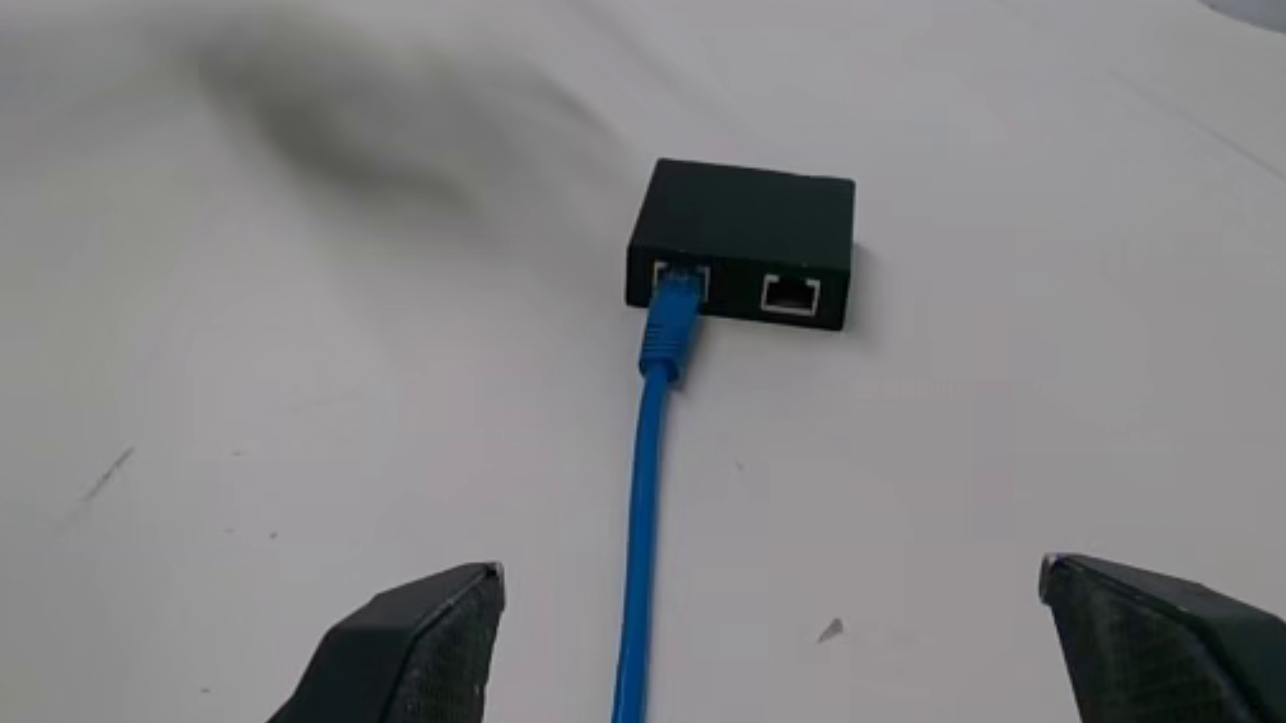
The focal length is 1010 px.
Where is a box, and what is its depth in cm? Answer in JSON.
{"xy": [744, 245], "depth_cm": 24.6}
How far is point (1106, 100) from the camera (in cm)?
36.0
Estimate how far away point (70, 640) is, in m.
0.18
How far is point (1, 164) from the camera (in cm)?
28.7
